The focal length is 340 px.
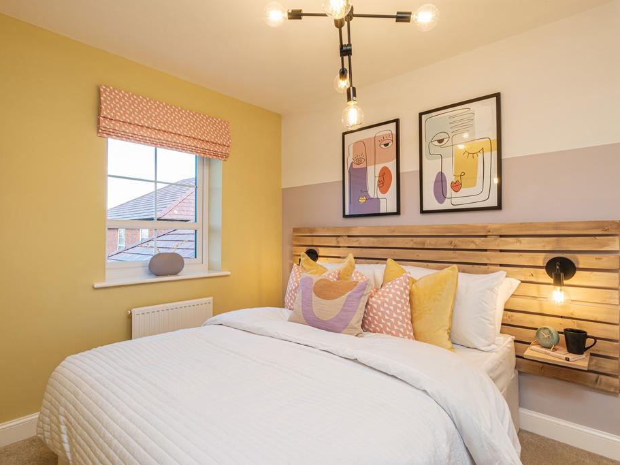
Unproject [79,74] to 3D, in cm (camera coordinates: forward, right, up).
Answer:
(224, -156, 107)

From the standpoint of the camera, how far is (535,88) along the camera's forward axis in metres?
2.17

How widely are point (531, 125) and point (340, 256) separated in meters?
1.69

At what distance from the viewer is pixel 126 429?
3.42 ft

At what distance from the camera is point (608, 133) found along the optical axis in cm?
195

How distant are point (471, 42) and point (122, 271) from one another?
298cm

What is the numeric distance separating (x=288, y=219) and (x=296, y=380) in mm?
2361

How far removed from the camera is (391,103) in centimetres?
282

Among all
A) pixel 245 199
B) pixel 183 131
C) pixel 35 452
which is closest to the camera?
pixel 35 452

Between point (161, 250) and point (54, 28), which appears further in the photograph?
point (161, 250)

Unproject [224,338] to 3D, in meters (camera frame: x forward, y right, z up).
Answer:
(1.82, -0.46, -0.57)

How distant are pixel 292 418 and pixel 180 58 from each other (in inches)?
98.1

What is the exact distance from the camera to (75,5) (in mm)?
1874

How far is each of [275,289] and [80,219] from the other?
1.92 m

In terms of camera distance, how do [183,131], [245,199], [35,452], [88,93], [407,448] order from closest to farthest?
[407,448] → [35,452] → [88,93] → [183,131] → [245,199]

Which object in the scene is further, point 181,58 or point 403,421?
point 181,58

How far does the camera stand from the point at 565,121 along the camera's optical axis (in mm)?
2081

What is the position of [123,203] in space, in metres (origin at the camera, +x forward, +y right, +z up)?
(2.56, -1.43, 0.22)

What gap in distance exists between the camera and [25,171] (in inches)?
79.8

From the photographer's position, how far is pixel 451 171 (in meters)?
2.48

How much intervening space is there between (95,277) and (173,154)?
1.19 m

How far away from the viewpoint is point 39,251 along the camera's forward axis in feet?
6.80

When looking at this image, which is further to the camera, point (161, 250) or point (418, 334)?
point (161, 250)
